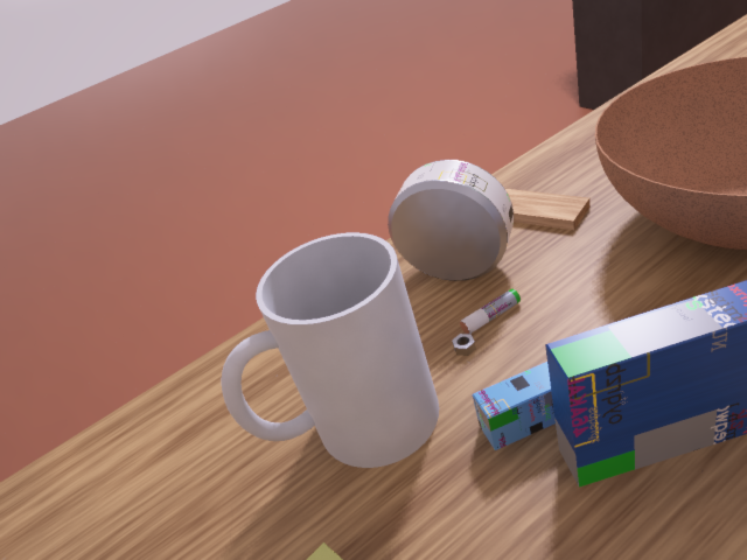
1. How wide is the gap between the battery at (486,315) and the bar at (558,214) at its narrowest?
Around 8.6 centimetres
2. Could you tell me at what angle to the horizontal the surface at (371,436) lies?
Around 90 deg
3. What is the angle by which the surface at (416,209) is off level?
Around 90 deg
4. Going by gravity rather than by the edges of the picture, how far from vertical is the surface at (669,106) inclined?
Around 24 deg
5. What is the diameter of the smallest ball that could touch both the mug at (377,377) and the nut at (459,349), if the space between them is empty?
Around 2.8 centimetres
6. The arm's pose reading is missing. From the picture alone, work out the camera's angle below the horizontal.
Around 35 deg
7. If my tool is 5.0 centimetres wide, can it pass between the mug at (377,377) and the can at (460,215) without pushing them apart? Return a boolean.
True
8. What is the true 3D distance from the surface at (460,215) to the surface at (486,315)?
Around 6.9 centimetres
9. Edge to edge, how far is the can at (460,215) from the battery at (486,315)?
Around 2.3 centimetres
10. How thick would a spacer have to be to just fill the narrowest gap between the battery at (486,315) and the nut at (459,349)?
Around 0.4 centimetres
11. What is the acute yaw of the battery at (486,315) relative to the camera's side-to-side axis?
Around 31 deg
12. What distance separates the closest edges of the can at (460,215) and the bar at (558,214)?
Around 4.4 centimetres
